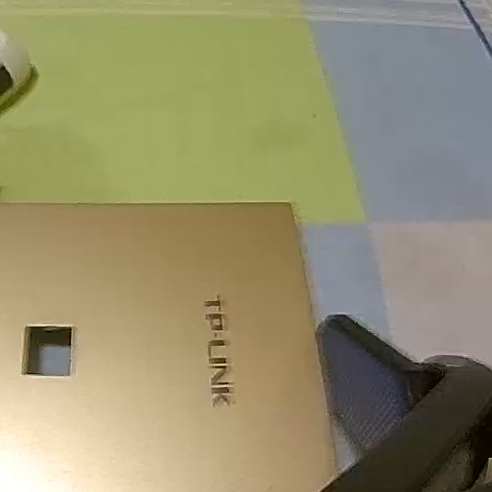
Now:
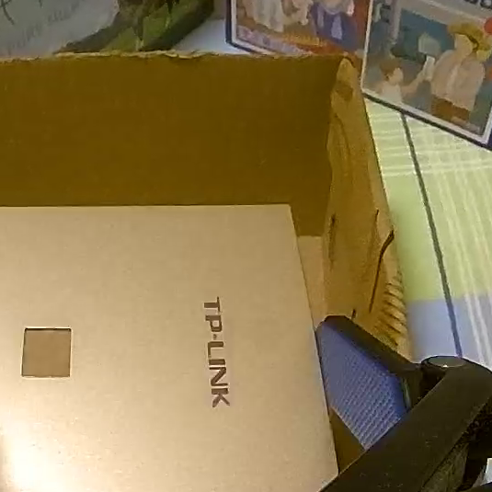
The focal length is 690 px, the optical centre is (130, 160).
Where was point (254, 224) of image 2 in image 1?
moved
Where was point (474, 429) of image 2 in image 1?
on the gripper
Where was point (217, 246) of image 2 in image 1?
moved
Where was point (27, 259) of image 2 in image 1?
moved
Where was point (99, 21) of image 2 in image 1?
out of view
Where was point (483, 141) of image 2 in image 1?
out of view
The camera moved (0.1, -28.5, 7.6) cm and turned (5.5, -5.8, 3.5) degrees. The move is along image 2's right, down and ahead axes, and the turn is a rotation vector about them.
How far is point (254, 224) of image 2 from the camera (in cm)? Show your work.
In image 1: it moved, so can't triangulate
Estimated depth ≈ 15.4 cm
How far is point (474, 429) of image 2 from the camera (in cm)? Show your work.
In image 1: it moves with the camera, so can't triangulate
Estimated depth ≈ 7.7 cm
